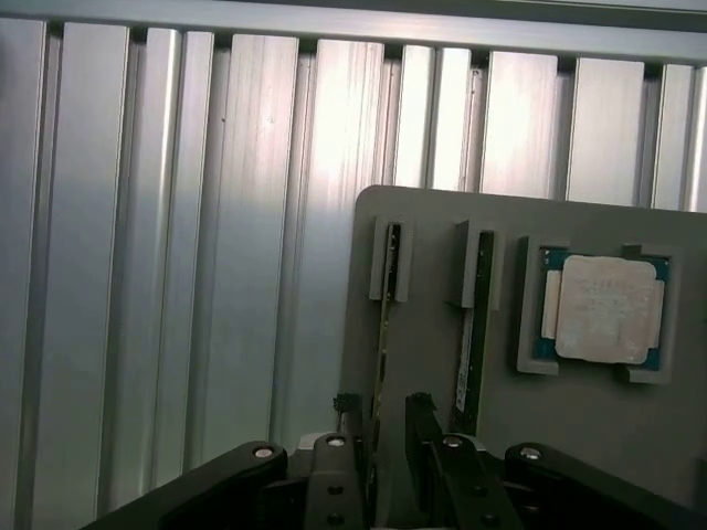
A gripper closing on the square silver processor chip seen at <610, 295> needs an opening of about 41 millimetres.
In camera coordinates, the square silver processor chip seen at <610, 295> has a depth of 178 millimetres.
